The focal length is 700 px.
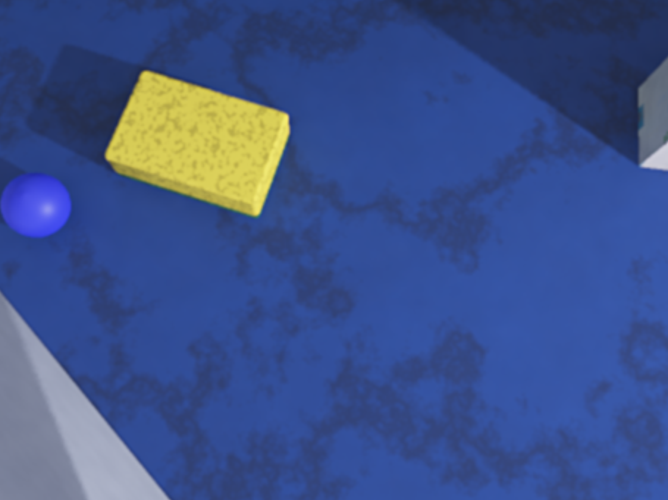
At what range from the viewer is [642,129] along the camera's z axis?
510 millimetres

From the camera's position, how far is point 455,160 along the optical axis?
50.5cm

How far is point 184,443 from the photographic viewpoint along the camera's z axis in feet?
1.47

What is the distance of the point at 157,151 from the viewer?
18.21 inches

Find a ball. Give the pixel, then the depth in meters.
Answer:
[35,204], 0.444 meters

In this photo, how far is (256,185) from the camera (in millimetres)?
459

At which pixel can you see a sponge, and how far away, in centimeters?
[198,144], 46.5 centimeters

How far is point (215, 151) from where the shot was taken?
46.4 centimetres

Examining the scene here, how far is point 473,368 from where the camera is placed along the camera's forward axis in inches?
18.41

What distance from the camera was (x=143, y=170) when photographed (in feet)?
1.52
